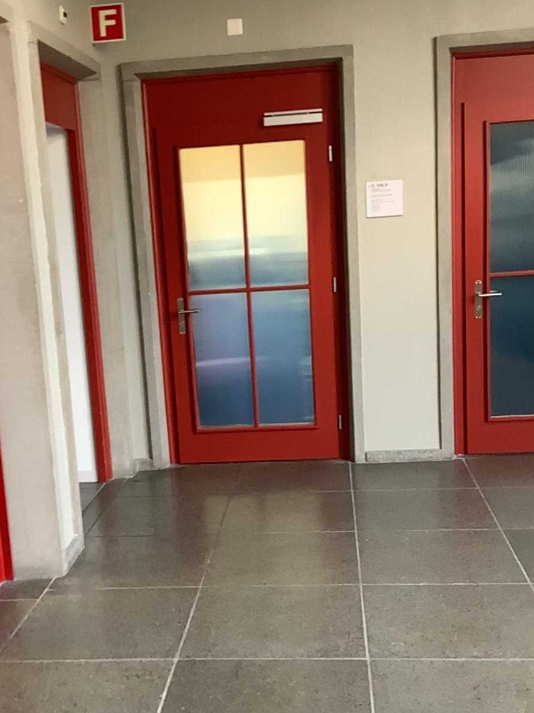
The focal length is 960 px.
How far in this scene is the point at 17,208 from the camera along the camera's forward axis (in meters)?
4.10

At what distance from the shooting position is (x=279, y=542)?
4578 mm

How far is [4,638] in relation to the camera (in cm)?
363

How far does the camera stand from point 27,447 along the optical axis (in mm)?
4162

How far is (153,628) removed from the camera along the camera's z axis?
145 inches

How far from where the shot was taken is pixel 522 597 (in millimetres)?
3815

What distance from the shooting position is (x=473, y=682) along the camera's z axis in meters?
3.15

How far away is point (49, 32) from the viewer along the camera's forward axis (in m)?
4.67

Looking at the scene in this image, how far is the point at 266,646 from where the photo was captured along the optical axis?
348 cm
